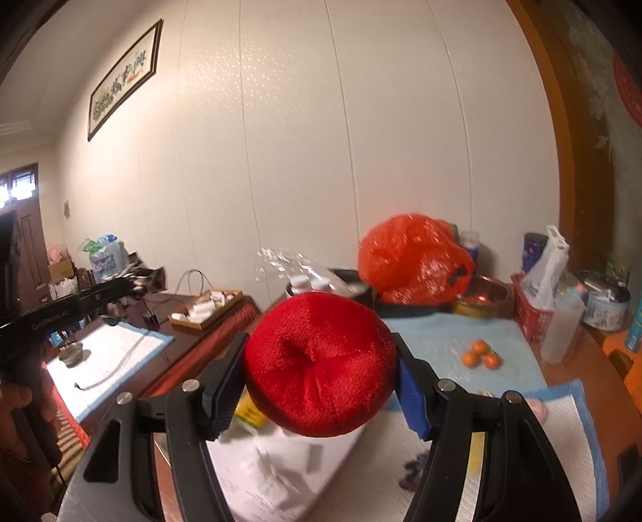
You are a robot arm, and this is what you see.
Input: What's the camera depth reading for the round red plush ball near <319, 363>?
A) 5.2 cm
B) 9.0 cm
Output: B
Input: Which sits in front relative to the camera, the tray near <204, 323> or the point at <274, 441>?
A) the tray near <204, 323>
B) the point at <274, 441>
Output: B
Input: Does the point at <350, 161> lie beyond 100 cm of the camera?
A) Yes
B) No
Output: B
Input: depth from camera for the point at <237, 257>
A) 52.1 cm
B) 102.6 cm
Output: B
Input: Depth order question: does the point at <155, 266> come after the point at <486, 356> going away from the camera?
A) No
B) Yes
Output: B
